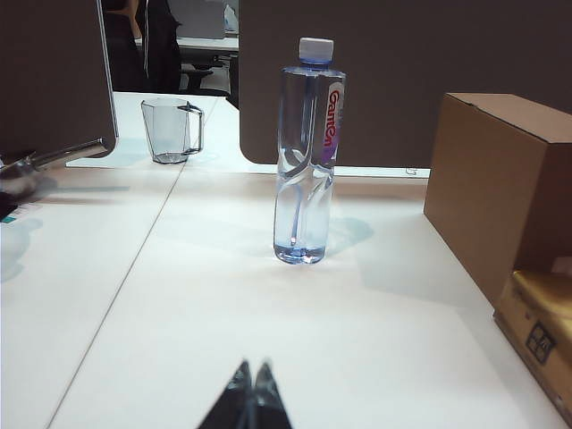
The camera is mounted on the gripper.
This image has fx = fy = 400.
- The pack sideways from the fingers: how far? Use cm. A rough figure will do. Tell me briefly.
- About 20 cm to the right, I think.
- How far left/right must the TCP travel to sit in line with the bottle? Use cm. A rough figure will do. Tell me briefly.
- About 2 cm to the right.
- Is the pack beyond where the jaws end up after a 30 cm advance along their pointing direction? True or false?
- false
